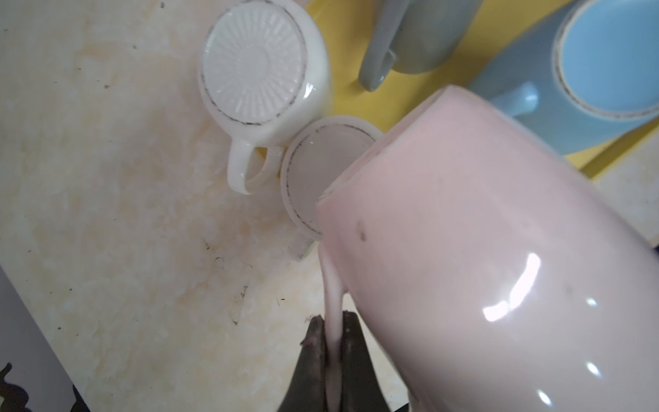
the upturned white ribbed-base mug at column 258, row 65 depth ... 15.2 cm
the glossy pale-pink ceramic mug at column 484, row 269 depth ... 5.1 cm
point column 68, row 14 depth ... 27.9 cm
